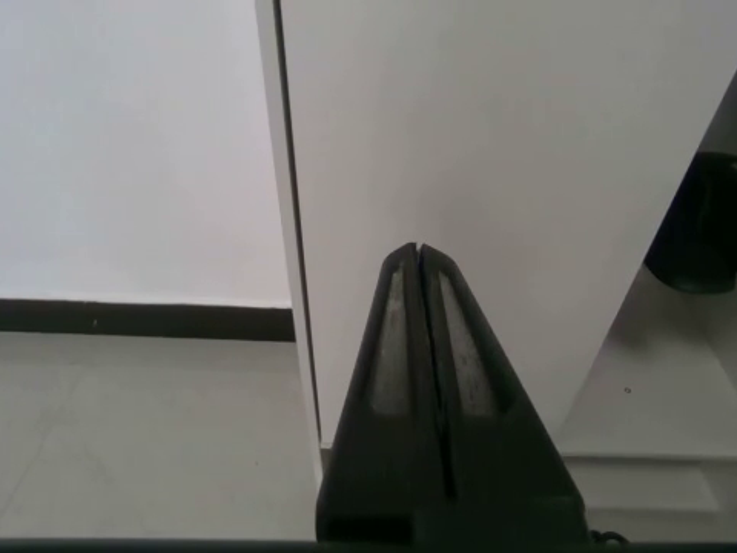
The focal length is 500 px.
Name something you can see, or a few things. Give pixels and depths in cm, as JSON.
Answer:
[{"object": "black slippers", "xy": [733, 231], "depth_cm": 50.7}]

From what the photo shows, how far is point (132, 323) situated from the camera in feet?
2.929

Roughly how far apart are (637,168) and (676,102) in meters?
0.046

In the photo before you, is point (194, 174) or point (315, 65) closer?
point (315, 65)

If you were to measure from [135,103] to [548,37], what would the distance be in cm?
54.2

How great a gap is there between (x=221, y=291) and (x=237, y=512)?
344 mm

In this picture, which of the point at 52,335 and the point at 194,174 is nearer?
the point at 194,174

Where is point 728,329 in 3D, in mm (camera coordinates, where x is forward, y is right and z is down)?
(693, 505, 74)

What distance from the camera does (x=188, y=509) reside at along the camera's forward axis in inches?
27.38

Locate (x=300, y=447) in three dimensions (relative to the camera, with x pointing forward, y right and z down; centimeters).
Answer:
(76.2, -10.5, 26.0)

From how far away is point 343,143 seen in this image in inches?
12.91

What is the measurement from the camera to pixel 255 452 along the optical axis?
2.486ft

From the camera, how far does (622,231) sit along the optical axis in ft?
1.215

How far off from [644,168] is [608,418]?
0.406 metres

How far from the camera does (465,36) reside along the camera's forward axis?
284 mm

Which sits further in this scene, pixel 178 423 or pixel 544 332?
pixel 178 423

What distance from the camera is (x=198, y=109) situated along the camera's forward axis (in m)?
0.644

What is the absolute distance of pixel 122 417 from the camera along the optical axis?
0.798 meters
